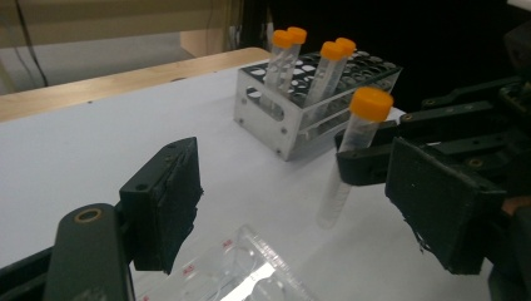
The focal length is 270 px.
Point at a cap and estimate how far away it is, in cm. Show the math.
Location: (371, 103)
Endpoints: (354, 96), (388, 110)
Apparent size = √((388 − 354)² + (110 − 96)²) = 37 px
Actual size ≈ 1.9 cm
Distance from the camera = focal length × actual size / apparent size = 270 × 1.9 / 37 = 13.9 cm
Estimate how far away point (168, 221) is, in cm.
7.6
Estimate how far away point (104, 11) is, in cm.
128.3
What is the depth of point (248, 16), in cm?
141.1
